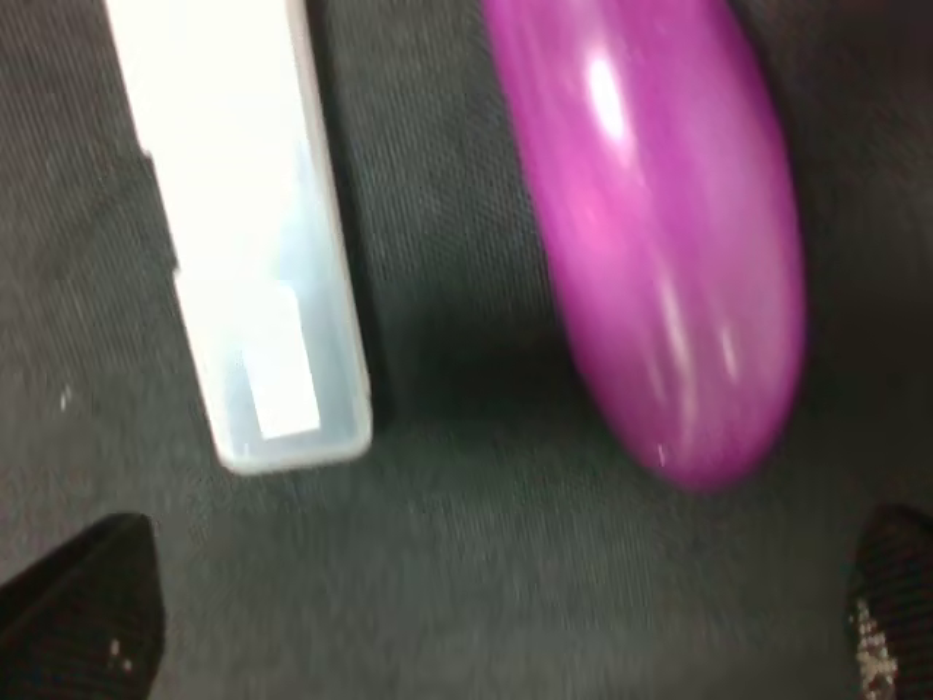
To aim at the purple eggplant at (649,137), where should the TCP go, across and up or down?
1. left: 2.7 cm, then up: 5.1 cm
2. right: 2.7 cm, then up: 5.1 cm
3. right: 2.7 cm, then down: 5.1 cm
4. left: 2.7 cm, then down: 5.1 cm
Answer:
2
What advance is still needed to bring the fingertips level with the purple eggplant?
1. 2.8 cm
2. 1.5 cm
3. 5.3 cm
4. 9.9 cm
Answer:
3
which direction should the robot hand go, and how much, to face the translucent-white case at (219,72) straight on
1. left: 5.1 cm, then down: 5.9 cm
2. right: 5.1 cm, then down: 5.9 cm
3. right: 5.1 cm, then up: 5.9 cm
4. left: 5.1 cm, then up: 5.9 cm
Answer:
4
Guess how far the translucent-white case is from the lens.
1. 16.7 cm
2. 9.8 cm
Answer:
1
